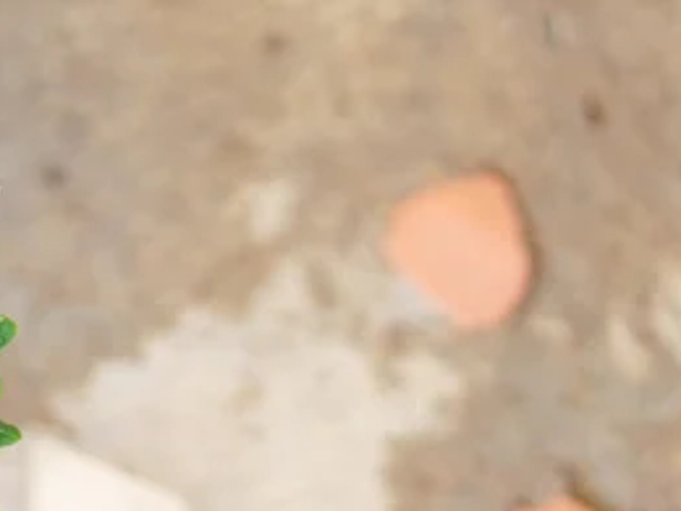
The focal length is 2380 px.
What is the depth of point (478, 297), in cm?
106.1
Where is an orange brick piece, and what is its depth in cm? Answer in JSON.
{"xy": [464, 247], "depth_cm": 107.0}
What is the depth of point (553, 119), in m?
1.09
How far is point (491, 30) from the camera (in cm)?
111.0
